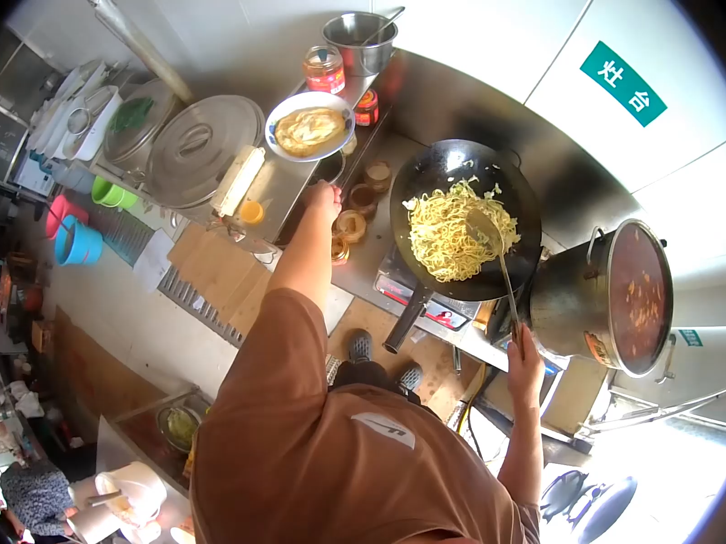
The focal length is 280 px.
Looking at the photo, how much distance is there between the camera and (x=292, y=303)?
344mm

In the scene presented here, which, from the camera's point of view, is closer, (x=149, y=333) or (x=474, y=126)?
(x=474, y=126)

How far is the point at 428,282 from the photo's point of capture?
0.595 meters

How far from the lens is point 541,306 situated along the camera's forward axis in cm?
64.9

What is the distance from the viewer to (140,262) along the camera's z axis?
1339 millimetres

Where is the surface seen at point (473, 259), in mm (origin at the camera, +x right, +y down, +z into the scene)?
(277, -32, 667)

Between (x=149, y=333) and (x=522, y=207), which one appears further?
(x=149, y=333)

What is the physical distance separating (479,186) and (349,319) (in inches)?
34.27

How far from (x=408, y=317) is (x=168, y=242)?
1.491 m

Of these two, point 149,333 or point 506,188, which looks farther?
point 149,333

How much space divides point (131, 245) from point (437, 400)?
2.015 metres

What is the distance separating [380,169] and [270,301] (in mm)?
565

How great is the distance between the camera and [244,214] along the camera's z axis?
0.461 m

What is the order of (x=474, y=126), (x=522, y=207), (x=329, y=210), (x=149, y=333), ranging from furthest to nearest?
(x=149, y=333), (x=474, y=126), (x=522, y=207), (x=329, y=210)

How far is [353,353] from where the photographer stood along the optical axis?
1257mm

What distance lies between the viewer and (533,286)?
0.746 m

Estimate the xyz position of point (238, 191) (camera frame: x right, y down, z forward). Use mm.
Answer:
(-215, -142, 440)

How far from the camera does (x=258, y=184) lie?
1.560 feet

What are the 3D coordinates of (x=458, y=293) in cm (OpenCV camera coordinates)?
(21.5, 4.7, 60.4)

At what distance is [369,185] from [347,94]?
0.290 metres

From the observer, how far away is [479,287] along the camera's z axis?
61.8 centimetres

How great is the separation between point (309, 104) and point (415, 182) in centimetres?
30.4

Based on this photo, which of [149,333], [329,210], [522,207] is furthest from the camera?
[149,333]
